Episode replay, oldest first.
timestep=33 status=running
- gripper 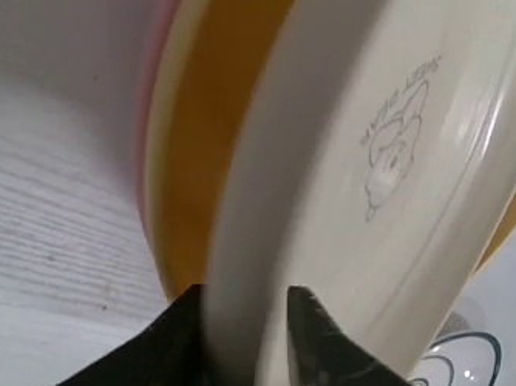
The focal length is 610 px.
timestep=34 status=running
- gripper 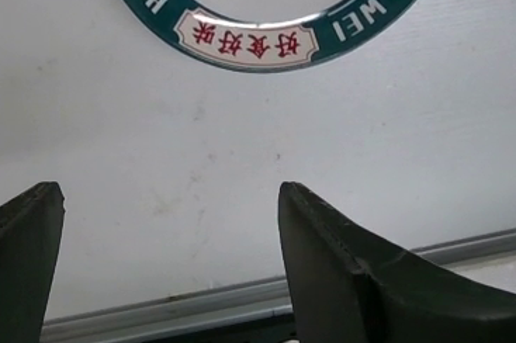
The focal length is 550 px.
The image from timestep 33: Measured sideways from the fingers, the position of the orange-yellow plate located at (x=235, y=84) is 2 mm to the left.
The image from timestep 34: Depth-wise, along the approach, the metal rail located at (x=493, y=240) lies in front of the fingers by 125 mm.
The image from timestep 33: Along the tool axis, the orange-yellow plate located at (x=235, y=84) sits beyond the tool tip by 33 mm.
